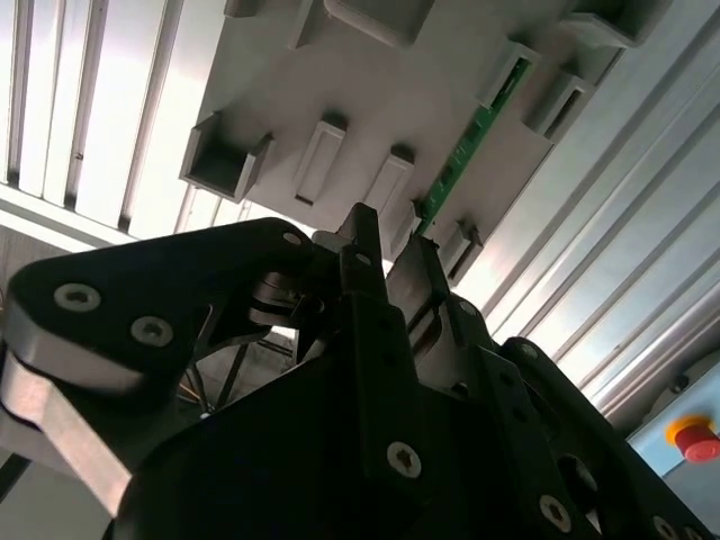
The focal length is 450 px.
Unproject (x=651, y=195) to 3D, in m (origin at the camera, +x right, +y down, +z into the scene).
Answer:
(0.197, -0.048, 0.296)

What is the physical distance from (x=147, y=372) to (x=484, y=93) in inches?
9.45

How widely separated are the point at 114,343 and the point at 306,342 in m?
0.051

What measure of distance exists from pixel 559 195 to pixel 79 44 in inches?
12.53

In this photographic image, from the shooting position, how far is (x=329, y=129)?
268 mm

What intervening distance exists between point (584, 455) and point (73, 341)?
0.337 feet

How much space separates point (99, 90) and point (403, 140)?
195 mm

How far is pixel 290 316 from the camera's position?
113 mm

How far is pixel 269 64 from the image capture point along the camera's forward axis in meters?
0.261

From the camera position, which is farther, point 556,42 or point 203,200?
point 203,200

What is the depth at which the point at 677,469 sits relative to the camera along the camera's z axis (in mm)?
387

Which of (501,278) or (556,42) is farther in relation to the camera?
(501,278)

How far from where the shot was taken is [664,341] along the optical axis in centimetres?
35.8

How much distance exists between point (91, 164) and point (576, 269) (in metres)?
0.355

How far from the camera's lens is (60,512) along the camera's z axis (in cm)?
126.9

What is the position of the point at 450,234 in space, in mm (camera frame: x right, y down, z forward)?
(64, -22, 311)

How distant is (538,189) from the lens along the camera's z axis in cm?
29.8

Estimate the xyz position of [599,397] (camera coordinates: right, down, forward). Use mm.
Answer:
(215, 117, 395)

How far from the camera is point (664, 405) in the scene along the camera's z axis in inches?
14.06

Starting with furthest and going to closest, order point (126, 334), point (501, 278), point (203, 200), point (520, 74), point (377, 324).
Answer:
point (501, 278) > point (203, 200) > point (520, 74) > point (377, 324) > point (126, 334)

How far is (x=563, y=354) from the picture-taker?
1.223 feet

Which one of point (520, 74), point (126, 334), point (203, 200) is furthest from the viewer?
point (203, 200)

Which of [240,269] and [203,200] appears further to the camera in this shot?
[203,200]
